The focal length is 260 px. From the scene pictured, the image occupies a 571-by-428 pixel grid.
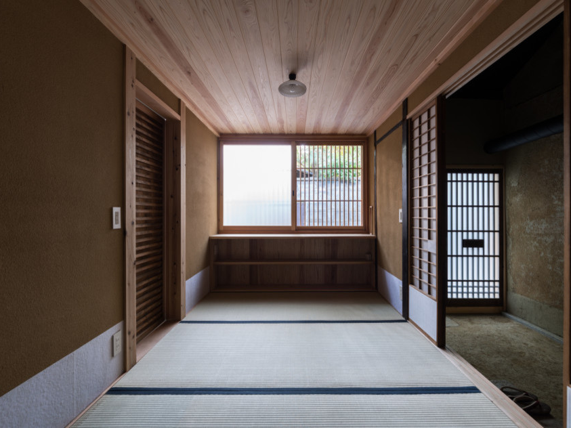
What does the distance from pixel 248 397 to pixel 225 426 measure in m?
0.24

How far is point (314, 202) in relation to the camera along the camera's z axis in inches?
174

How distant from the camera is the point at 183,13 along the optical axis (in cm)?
172

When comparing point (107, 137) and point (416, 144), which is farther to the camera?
point (416, 144)

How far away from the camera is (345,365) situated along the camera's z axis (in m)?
2.01

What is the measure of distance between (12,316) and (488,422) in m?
2.47

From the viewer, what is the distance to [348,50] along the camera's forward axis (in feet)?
6.77

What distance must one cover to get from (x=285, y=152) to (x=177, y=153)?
196cm

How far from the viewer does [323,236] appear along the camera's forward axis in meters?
3.90

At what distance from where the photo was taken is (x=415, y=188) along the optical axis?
269 cm

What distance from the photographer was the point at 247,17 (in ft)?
5.65

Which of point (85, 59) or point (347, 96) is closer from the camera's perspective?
point (85, 59)

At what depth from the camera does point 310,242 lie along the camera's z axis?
431 centimetres

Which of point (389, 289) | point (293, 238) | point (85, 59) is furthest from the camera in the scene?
point (293, 238)

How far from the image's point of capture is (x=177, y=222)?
293 centimetres

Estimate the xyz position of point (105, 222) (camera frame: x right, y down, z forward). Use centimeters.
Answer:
(-118, 6, 177)

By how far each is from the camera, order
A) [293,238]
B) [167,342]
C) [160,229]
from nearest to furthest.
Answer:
[167,342], [160,229], [293,238]

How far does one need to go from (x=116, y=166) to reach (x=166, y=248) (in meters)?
1.27

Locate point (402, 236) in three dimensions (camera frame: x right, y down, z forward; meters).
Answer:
(1.33, 0.25, 2.93)

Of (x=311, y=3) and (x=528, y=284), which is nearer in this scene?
(x=311, y=3)

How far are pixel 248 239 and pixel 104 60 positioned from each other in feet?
9.35

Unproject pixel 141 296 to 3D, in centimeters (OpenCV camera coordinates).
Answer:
(-133, 77, 248)

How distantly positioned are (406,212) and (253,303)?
2.23m
